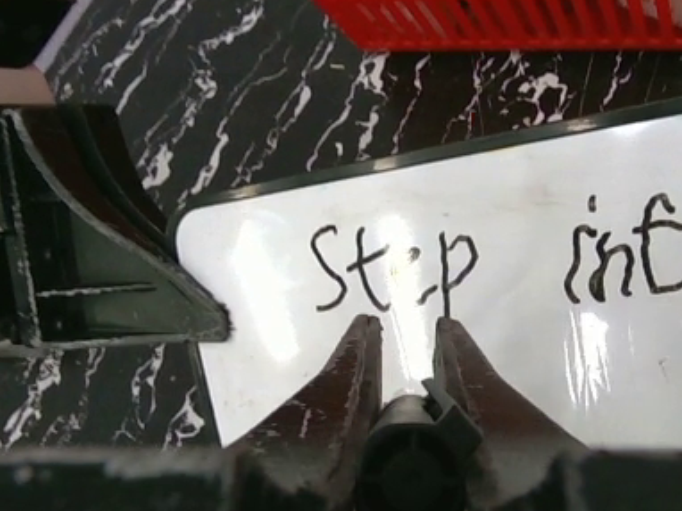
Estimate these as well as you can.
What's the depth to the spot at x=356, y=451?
8.4 centimeters
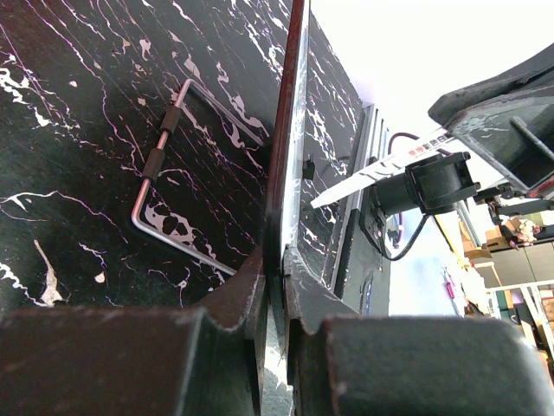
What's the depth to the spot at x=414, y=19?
64.3 centimeters
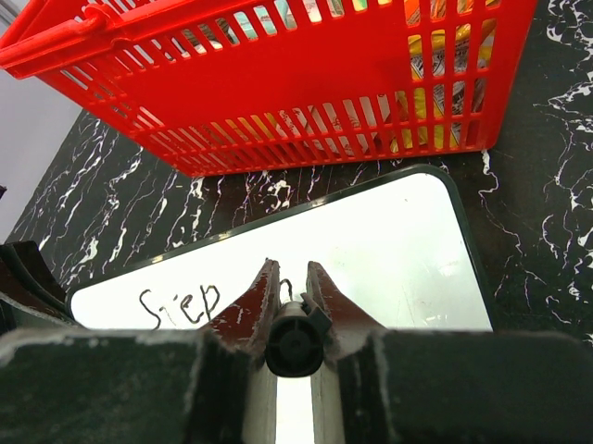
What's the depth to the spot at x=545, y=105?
35.5 centimeters
